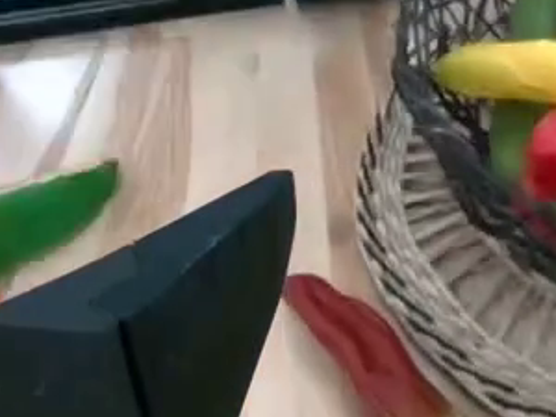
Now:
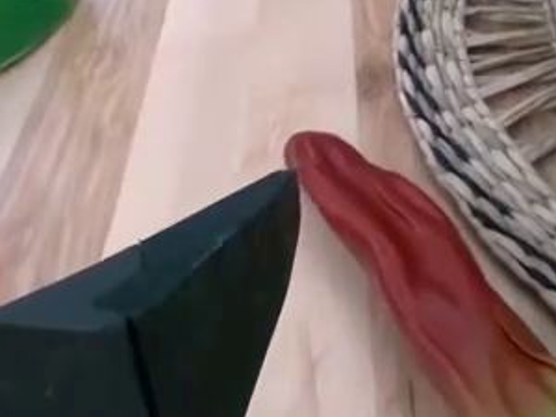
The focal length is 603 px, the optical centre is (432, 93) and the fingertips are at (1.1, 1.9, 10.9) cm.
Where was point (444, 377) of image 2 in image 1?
out of view
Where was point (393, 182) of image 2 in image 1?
[356, 306]
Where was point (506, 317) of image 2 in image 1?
[425, 387]
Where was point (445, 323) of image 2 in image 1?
[389, 393]
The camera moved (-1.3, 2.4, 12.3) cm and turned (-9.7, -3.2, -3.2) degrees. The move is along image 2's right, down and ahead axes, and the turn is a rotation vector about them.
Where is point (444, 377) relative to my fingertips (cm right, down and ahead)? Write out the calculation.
In image 1: out of view, so can't triangulate
Depth ≈ 15.0 cm
Right of the camera = (x - centre x) * depth / focal length = (444 - 432) * 15.0 / 603 = 0.3 cm
Down from the camera = (y - centre y) * depth / focal length = (377 - 93) * 15.0 / 603 = 7.1 cm
Offset = (right, down, depth) - fingertips = (0.3, 7.1, 15.0) - (1.1, 1.9, 10.9) = (-0.8, 5.2, 4.1) cm
Would the fingertips close on that exact spot? no
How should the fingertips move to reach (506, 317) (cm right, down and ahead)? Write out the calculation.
In image 1: (425, 387)
Lens distortion: small
Without the rotation = (425, 387) rotated by (9.7, 3.2, 3.2) degrees = (445, 269)
Shift in x = 445 - 506 = -61 px
Pixels from centre = 445 - 432 = 13 px
Depth = (focal length * move right - pixels from centre * move ahead) / shift = (603 * (-1.3) - 13 * 12.3) / (-61) = (-783.9 - 159.9) / (-61) = -943.8 / (-61) = 15.5 cm
Right of the camera = (x - centre x) * depth / focal length = (506 - 432) * 15.5 / 603 = 1.9 cm
Down from the camera = (y - centre y) * depth / focal length = (317 - 93) * 15.5 / 603 = 5.8 cm
Offset = (right, down, depth) - fingertips = (1.9, 5.8, 15.5) - (1.1, 1.9, 10.9) = (0.8, 3.9, 4.6) cm
Would the fingertips close on that exact spot? no
